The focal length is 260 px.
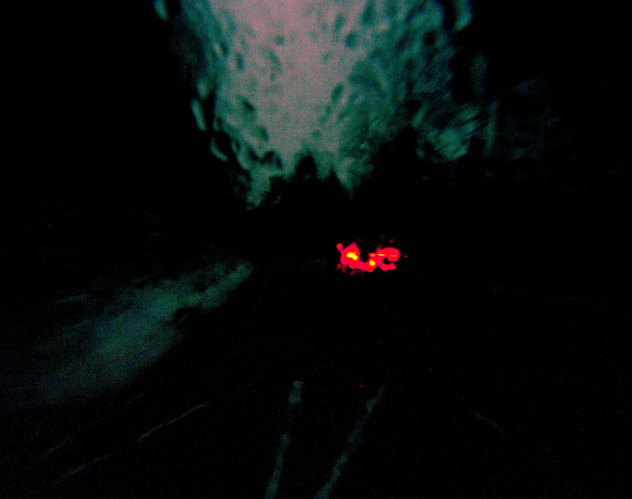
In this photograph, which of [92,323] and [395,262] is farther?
[395,262]

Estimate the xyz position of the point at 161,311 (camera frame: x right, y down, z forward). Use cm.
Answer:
(-367, 147, 591)

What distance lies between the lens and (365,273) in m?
8.16

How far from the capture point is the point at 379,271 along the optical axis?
26.8ft

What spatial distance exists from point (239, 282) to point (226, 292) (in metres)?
2.81

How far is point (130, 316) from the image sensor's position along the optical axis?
509 centimetres

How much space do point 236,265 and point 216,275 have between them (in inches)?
336

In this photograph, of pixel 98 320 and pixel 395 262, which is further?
pixel 395 262

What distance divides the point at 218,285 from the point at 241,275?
15.3 feet

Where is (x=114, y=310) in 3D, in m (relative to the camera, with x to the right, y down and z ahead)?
(-4.00, 1.23, 4.90)

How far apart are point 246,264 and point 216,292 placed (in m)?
18.4

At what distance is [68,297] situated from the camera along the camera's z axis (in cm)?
425

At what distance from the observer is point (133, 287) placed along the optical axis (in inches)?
241

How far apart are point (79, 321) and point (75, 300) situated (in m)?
0.65

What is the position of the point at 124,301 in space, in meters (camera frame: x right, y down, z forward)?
(-4.13, 1.13, 5.34)

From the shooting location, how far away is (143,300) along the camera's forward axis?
19.1 feet

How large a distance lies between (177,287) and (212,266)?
6261mm

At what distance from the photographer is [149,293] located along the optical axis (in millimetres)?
6360

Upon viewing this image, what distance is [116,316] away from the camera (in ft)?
15.7

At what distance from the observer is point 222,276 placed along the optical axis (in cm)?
1325
